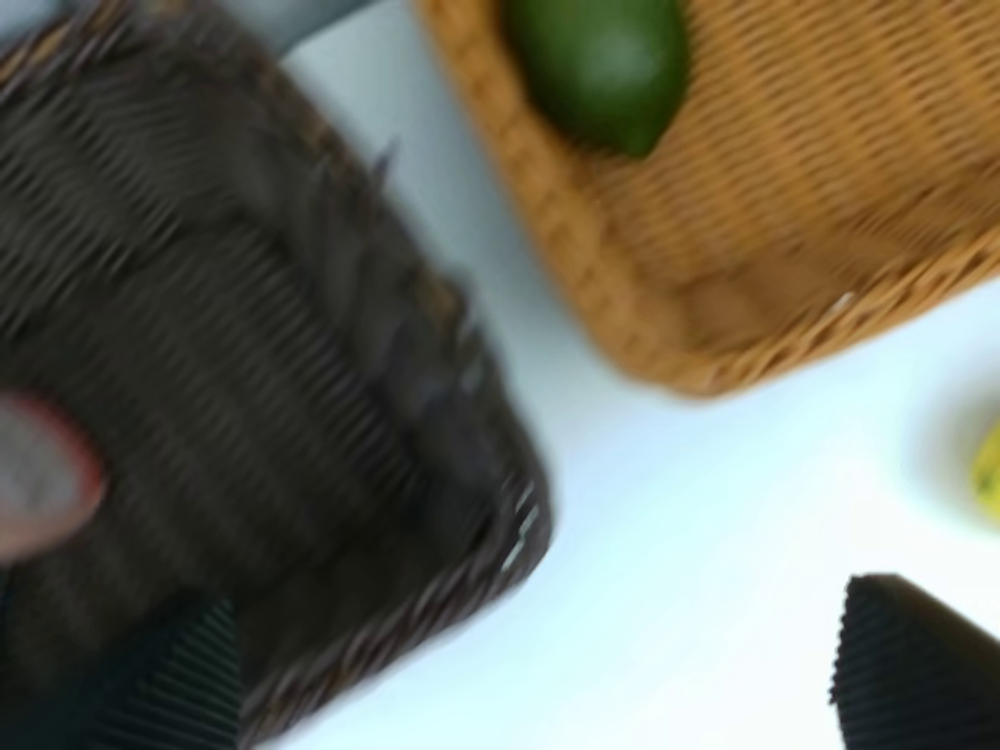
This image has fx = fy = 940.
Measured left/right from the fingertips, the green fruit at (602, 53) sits 0.029 m right.
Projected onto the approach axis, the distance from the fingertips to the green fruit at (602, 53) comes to 0.227 m.
